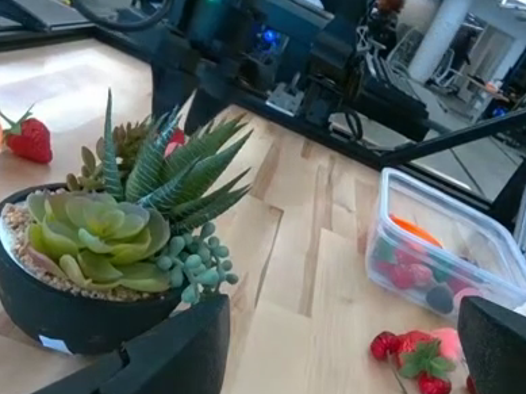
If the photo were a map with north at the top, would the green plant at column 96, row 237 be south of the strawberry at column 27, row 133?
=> yes
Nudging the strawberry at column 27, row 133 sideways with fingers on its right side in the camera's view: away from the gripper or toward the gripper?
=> away from the gripper
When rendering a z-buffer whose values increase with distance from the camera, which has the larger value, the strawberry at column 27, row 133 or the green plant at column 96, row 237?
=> the strawberry
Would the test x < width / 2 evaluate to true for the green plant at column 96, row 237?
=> yes
